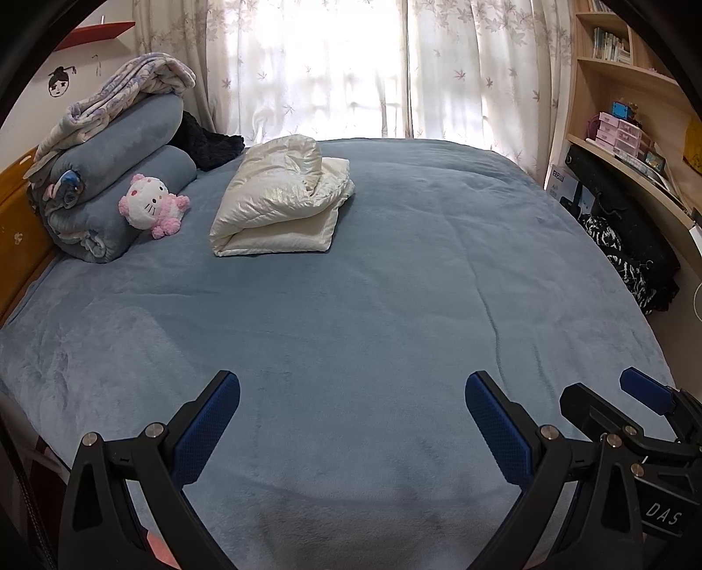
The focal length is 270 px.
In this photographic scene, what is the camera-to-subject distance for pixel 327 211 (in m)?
0.567

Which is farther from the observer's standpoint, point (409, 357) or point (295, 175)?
point (295, 175)

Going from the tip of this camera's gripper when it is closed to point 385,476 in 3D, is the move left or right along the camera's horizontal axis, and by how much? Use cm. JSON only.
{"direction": "right", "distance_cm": 4.1}

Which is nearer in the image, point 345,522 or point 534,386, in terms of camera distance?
point 345,522

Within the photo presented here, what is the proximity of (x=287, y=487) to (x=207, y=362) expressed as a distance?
21.1 cm

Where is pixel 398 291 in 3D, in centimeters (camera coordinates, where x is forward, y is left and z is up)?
(46.2, -8.4, 1.2)

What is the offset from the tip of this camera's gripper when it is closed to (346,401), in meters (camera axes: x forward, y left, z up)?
(0.194, 0.003, -0.095)

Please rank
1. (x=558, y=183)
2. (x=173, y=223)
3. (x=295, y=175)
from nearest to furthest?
(x=295, y=175) → (x=173, y=223) → (x=558, y=183)

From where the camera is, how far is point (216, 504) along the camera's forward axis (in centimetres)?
22.2

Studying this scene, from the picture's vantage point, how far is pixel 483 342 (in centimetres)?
37.6

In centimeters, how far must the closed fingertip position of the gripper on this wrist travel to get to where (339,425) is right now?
20.6

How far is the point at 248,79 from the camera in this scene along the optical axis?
0.954m

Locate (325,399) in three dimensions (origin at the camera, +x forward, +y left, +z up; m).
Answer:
(0.327, 0.030, -0.128)

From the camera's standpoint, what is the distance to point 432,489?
0.781ft

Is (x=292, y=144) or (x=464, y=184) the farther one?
(x=464, y=184)

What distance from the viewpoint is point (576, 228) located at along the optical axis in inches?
23.98

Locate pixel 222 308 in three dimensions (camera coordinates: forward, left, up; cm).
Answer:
(43.5, 21.9, -1.7)

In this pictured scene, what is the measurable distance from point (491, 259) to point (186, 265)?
663 millimetres

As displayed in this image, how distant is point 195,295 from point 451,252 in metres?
0.517

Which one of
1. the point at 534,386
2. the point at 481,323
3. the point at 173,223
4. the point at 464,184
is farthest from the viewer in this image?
the point at 464,184

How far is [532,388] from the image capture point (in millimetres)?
309

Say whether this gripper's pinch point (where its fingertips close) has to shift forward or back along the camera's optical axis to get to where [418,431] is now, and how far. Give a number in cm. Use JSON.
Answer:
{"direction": "forward", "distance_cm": 16.0}

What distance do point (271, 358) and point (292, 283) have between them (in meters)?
0.158

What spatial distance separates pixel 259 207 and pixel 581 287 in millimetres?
717

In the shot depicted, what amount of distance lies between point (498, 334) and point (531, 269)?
0.222 metres

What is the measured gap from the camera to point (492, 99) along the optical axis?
0.938 metres

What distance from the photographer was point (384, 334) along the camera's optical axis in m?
0.400
